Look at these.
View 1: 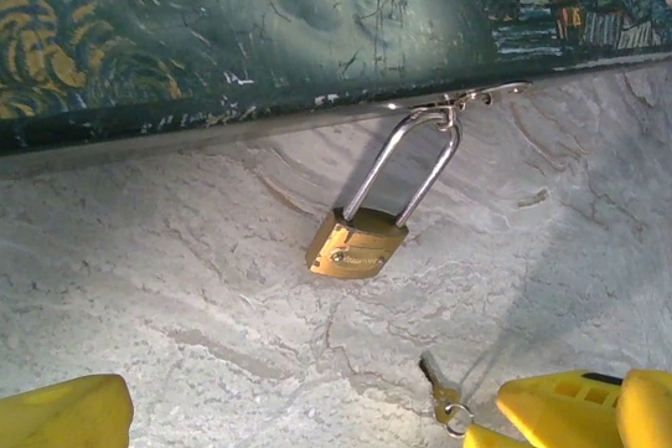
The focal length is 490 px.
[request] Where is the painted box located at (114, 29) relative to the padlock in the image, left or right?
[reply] left
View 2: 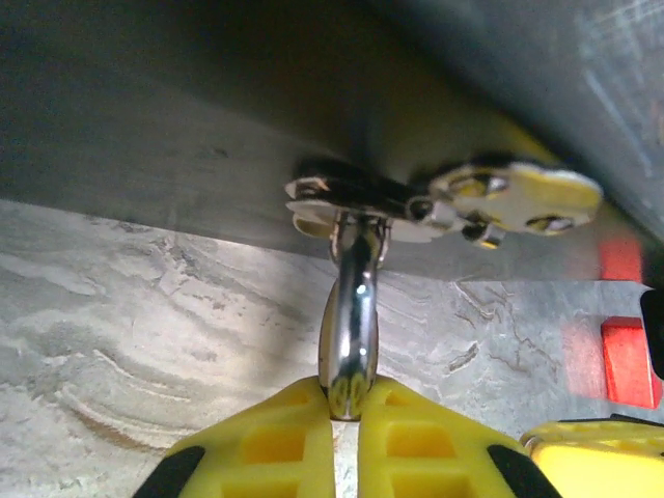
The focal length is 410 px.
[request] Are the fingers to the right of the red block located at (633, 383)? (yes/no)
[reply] No
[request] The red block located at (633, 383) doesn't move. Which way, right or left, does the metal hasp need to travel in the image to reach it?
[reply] right
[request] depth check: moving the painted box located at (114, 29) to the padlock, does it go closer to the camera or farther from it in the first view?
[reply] farther
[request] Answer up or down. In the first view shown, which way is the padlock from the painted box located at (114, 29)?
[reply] down
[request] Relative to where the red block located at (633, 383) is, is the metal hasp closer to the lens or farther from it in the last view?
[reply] closer
